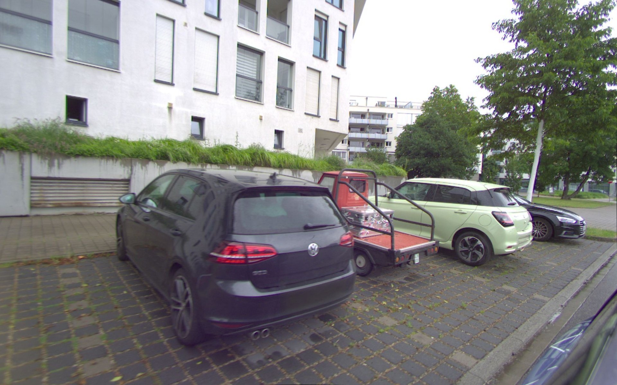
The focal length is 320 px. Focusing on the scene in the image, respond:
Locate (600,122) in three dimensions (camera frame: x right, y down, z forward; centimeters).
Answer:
(994, -215, 1071)

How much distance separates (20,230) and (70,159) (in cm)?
225

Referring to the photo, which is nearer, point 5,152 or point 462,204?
point 462,204

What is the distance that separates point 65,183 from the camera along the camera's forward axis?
7662 millimetres

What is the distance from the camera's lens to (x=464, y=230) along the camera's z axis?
237 inches

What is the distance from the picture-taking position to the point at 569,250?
7543mm

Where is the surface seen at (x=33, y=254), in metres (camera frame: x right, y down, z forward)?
(-3.78, 0.88, 4.46)

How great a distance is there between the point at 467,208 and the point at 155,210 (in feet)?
17.1

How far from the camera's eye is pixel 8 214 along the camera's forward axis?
22.5 ft

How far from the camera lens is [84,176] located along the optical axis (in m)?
7.72

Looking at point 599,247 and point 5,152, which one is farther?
point 599,247

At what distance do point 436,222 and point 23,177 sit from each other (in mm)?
8512

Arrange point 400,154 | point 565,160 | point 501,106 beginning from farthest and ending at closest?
1. point 400,154
2. point 565,160
3. point 501,106

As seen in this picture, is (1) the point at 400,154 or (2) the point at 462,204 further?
(1) the point at 400,154

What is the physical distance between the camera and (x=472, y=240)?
611cm

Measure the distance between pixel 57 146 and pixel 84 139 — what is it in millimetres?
1180

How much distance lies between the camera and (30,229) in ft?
19.4

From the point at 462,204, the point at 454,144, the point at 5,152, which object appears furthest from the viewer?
the point at 454,144

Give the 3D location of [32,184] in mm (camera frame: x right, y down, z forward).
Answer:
(-6186, -94, 7270)

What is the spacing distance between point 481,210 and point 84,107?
38.6 ft

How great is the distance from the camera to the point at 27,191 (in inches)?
278

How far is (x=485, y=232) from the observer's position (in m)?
5.68

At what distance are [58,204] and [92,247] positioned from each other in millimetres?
3723
